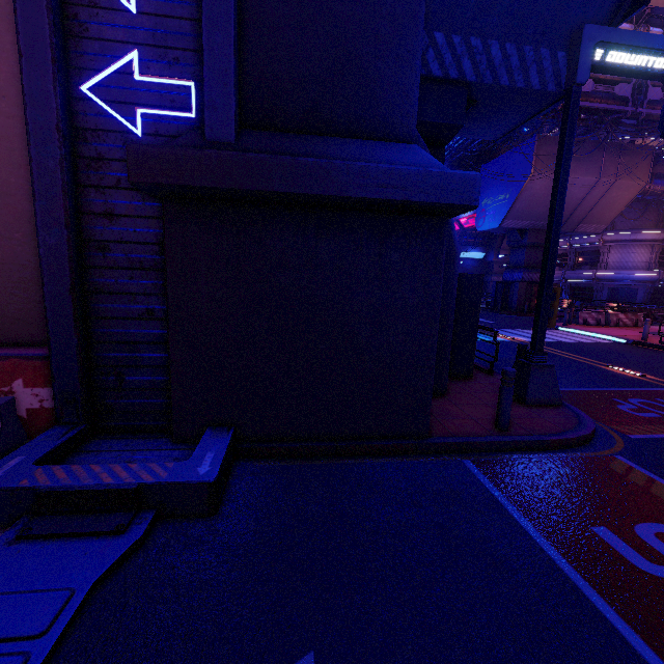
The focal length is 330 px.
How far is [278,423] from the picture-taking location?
496 centimetres

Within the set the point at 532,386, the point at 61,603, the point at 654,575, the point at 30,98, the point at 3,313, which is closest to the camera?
the point at 61,603

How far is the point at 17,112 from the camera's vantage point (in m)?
4.69

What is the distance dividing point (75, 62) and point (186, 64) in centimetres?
136

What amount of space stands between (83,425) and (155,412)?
2.99ft

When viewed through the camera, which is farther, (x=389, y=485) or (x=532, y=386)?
(x=532, y=386)

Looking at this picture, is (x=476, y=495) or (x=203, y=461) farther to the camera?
(x=476, y=495)

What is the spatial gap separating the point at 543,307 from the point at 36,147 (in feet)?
28.9

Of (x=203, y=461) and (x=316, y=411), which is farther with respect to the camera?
(x=316, y=411)

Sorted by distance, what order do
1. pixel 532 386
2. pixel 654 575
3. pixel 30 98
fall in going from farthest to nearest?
1. pixel 532 386
2. pixel 30 98
3. pixel 654 575

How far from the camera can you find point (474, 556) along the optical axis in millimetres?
3277

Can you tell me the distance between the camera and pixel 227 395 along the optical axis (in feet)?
15.8

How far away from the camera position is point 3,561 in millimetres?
2898

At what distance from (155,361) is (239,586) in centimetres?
328

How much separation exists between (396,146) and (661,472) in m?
6.19

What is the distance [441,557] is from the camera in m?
3.25

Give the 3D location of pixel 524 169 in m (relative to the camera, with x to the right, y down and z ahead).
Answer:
(14.96, -12.62, 25.81)

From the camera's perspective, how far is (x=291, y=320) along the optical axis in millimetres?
4730

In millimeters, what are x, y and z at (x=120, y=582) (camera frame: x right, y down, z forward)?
(-1817, 2156, 2857)

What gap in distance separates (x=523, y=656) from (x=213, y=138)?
19.8 feet

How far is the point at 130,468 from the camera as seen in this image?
12.3ft

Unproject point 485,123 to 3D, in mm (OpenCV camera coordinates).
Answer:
(4617, -6275, 10016)

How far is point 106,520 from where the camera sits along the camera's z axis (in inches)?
131
